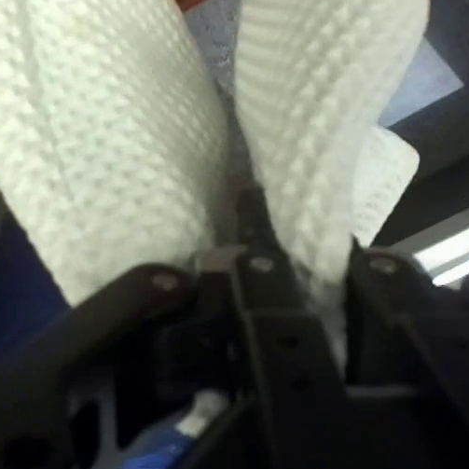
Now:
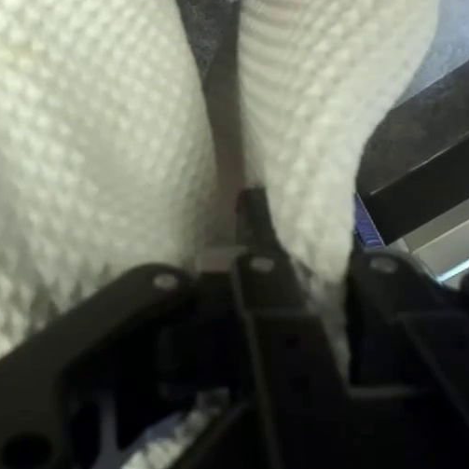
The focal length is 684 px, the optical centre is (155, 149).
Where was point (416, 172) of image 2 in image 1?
hidden
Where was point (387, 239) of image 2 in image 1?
hidden
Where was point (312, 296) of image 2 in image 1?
on the gripper
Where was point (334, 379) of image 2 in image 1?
on the gripper
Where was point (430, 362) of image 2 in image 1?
on the gripper
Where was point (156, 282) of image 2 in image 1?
on the gripper
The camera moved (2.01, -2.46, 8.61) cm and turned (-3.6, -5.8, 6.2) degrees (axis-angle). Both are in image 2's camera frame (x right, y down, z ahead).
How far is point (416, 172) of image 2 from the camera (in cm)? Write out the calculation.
Match in image 1: hidden, so can't triangulate
Depth by eye ~ 167.0 cm
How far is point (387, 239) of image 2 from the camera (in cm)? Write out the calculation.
Match in image 1: hidden, so can't triangulate
Depth by eye ~ 162.9 cm
